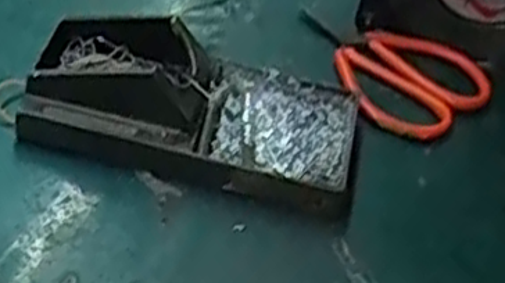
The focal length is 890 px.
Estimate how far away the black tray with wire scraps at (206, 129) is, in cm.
43.1
